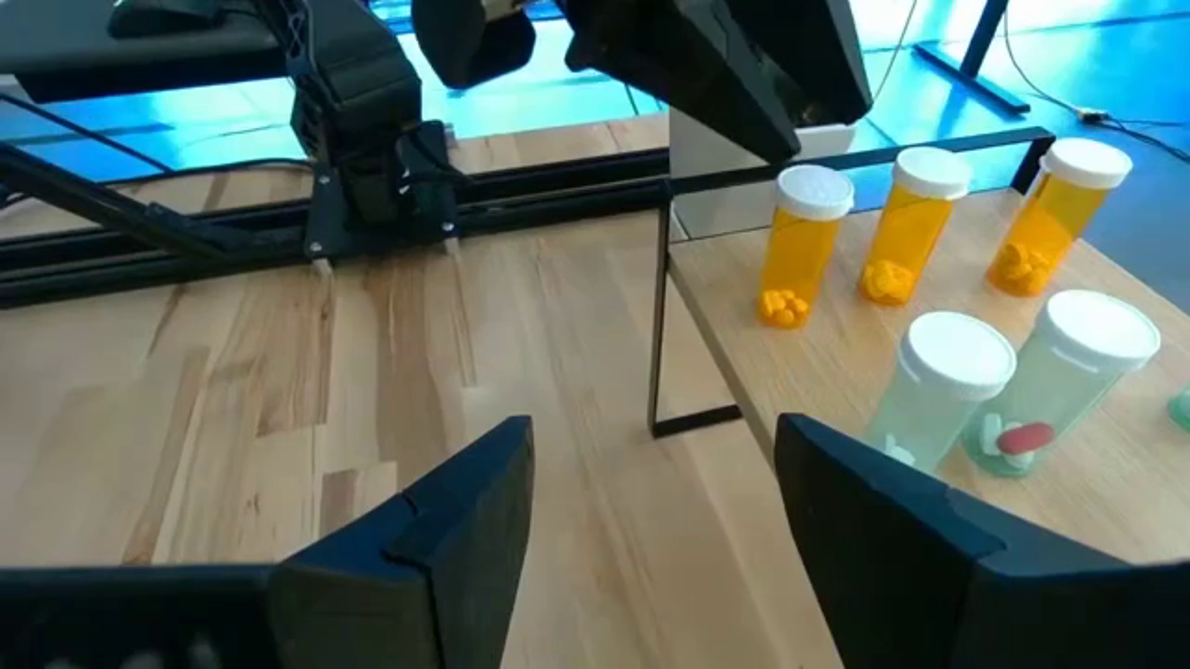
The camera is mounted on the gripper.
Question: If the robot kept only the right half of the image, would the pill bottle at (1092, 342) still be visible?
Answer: Yes.

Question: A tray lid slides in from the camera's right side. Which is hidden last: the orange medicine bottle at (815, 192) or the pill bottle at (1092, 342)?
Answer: The orange medicine bottle.

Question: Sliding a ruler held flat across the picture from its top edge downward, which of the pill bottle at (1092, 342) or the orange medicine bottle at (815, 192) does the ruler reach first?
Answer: The orange medicine bottle.

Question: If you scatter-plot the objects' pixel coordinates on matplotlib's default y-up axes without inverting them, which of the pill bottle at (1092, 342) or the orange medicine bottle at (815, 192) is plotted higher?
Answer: The pill bottle.

